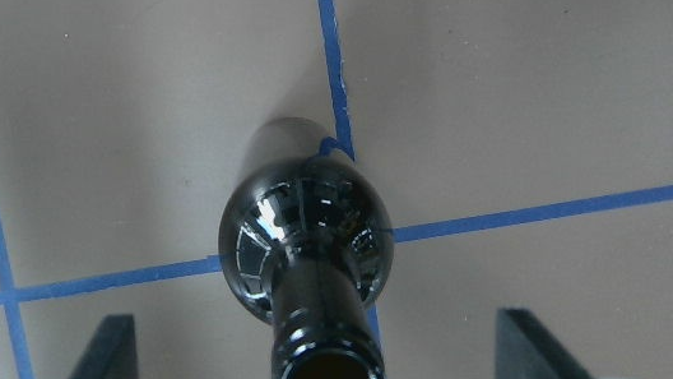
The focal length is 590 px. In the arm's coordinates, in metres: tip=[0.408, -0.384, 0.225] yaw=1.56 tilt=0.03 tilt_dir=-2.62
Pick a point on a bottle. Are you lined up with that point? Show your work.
Bottle: at (306, 240)
Spot straight below the gripper: (312, 323)
Gap right in the image ≈ 0.001 m
Gap up in the image ≈ 0.007 m
Image right, in the arm's axes = (cos(yaw), sin(yaw)) = (cos(1.56), sin(1.56)) = (0.011, 1.000)
Image up, in the arm's axes = (-sin(yaw), cos(yaw)) = (-1.000, 0.011)
Move = gap right × image right + gap up × image up = 0.001 × (0.011, 1.000) + 0.007 × (-1.000, 0.011) = (-0.007, 0.001) m
Target = tip + move = (0.408, -0.384) + (-0.007, 0.001) = (0.401, -0.383) m
Length of the move = √((-0.007)² + 0.001²) = 0.007 m
Lined up (within 0.02 m)? 0.007 < 0.02, so yes
